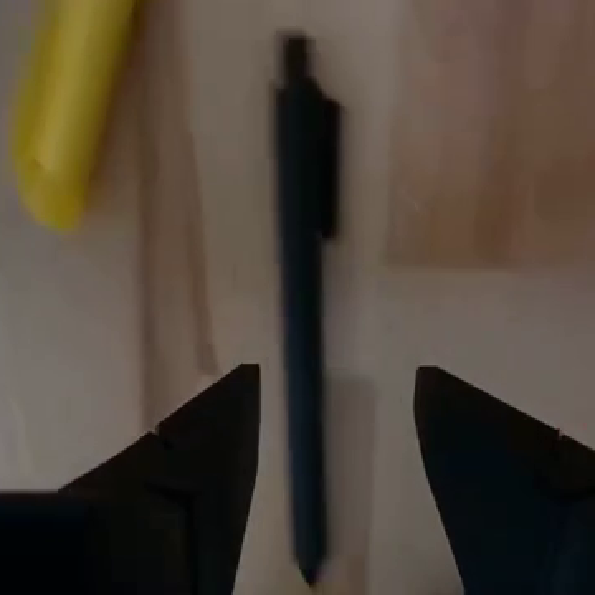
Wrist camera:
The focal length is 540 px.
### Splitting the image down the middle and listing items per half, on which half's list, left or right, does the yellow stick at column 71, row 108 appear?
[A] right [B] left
[B] left

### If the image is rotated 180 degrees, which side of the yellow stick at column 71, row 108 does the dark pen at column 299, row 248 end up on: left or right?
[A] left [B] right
[A] left

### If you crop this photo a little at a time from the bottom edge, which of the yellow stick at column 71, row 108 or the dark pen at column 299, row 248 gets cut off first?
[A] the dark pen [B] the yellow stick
[A] the dark pen

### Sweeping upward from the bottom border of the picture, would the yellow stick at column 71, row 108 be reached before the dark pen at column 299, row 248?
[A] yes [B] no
[B] no

